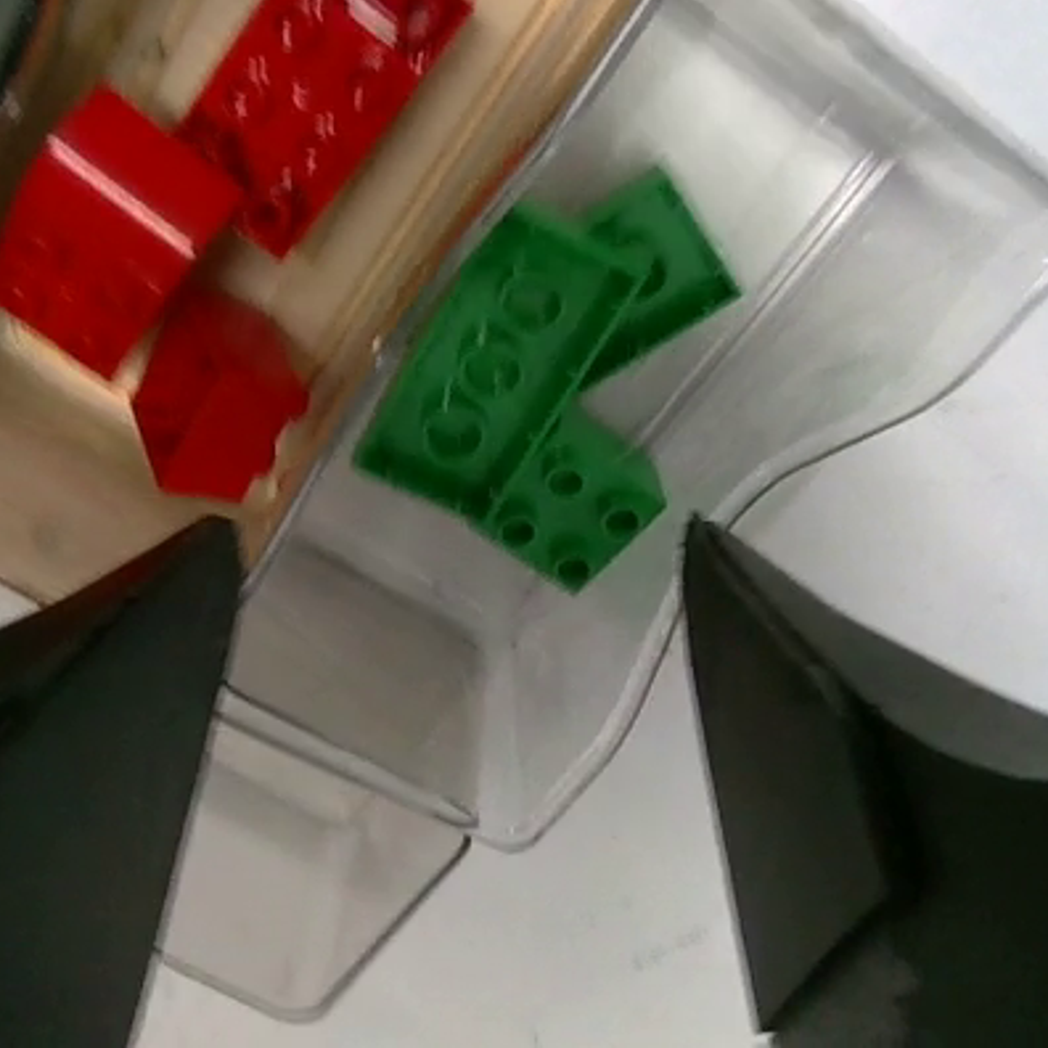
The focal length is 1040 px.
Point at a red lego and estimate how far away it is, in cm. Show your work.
Position in the image: (117, 213)
Opposite edges: (26, 175), (175, 285)
Apparent span = √((175 − 26)² + (285 − 175)²) = 185 px
True span ≈ 3.3 cm
Distance = focal length × true span / apparent span = 1040 × 3.3 / 185 = 18.6 cm
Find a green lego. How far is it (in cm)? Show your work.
Position in the image: (575, 504)
Opposite edges: (532, 566), (625, 443)
Apparent span = √((625 − 532)² + (566 − 443)²) = 154 px
True span ≈ 3.4 cm
Distance = focal length × true span / apparent span = 1040 × 3.4 / 154 = 23.0 cm
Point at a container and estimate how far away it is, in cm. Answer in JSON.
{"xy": [887, 234], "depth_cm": 22.2}
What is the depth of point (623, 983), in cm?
31.7
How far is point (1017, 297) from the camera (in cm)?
16.7
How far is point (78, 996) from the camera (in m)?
0.09
